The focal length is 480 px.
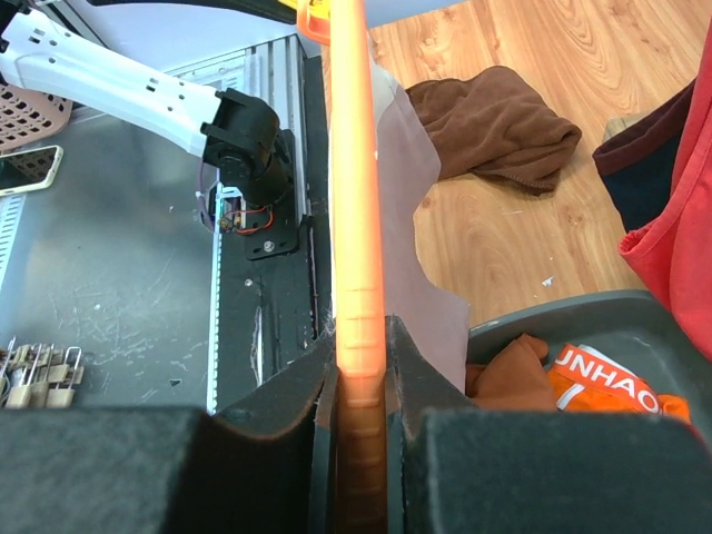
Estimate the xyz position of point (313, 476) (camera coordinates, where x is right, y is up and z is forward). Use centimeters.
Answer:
(-0.6, -3.2, 7.4)

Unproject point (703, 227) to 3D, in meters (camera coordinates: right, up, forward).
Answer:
(0.229, 0.026, 0.297)

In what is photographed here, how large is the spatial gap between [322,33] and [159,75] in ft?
1.421

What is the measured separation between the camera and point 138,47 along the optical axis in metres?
0.803

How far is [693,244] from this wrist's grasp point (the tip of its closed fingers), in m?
0.277

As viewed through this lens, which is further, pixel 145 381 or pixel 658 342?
pixel 145 381

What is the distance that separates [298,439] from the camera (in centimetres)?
6.4

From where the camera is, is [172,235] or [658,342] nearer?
[658,342]

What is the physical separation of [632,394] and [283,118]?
576 mm

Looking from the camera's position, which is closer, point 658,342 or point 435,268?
point 658,342

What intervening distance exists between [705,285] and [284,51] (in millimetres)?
689

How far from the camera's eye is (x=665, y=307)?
0.369 metres

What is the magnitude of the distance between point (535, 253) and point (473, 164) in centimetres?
13.0

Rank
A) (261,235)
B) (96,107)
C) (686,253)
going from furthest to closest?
(261,235) → (96,107) → (686,253)

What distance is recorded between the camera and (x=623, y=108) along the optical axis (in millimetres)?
562

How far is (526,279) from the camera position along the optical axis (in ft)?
1.655

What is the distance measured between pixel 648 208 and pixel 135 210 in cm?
65.6

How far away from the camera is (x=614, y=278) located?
1.568ft

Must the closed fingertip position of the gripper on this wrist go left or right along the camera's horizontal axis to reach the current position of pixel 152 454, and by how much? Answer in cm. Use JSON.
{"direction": "left", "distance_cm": 1.9}

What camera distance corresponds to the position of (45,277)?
27.87 inches

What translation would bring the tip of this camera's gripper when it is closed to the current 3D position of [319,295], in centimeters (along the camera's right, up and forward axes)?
(-4.6, -1.5, 42.5)

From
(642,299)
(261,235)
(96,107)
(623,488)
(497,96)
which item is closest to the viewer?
(623,488)

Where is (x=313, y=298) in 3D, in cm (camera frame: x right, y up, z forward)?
(-4.9, -3.7, 57.3)

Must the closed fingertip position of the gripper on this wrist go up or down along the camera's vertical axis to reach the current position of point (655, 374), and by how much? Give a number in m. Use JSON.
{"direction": "down", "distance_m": 0.081}

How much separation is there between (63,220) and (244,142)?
1.322 feet

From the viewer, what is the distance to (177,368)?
1.895 feet

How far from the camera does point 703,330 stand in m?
0.346
